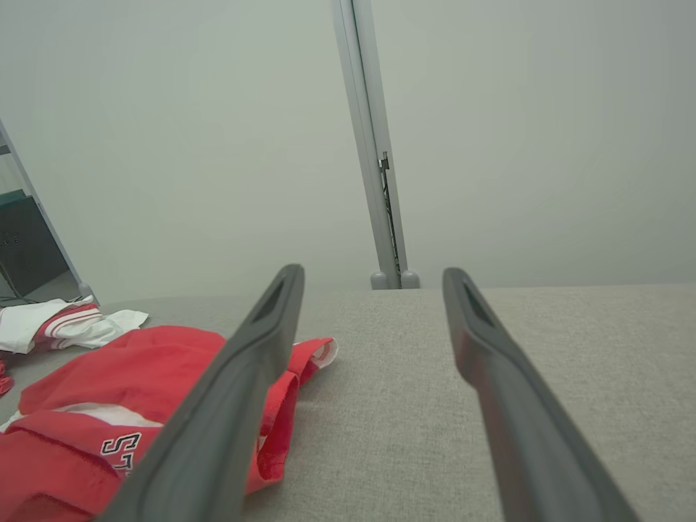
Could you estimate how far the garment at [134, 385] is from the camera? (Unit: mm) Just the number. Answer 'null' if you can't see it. 270
